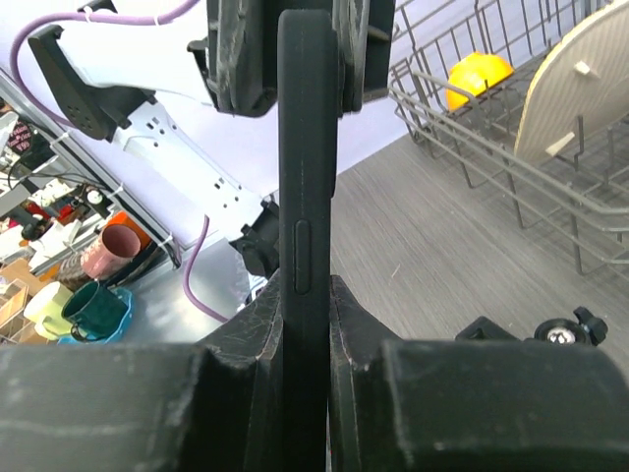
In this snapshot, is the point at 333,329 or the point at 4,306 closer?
the point at 333,329

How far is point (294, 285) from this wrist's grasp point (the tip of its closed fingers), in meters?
0.060

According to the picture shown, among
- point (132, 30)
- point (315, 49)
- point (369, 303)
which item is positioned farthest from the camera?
point (369, 303)

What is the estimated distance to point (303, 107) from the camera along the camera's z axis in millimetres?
83

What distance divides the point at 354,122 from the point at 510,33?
33.7 centimetres

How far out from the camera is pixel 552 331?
21.3 centimetres

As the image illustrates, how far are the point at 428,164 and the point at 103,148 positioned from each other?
59.4 cm

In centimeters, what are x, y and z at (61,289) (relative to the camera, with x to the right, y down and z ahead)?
(-51.6, 10.9, 77.2)

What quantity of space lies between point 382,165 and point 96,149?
0.536 metres

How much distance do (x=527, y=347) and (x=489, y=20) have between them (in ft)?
2.781

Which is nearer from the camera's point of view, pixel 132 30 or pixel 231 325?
pixel 231 325

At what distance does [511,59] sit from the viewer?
734mm

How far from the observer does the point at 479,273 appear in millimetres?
471

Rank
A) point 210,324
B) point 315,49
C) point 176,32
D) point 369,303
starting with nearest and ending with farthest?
point 315,49
point 176,32
point 369,303
point 210,324

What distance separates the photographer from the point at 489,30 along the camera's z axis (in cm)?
71.8

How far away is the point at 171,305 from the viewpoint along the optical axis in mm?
750

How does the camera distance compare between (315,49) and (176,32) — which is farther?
(176,32)

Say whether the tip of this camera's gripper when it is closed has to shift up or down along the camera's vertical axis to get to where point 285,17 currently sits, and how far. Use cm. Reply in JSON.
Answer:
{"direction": "up", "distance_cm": 6.4}

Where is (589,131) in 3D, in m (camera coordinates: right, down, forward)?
(0.313, -0.119, 0.436)

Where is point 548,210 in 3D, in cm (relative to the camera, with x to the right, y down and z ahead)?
(29.3, -3.1, 48.1)

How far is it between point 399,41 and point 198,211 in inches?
20.57

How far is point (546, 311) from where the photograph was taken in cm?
40.1

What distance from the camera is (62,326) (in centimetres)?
73.5

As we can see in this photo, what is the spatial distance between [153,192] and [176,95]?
8.13 inches

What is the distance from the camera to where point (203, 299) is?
71.1 cm

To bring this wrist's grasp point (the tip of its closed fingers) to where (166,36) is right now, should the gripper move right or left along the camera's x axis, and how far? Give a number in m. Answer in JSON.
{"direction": "left", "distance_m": 0.119}

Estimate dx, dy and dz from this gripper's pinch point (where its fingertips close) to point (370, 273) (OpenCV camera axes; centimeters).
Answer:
(8.1, 3.7, 40.8)
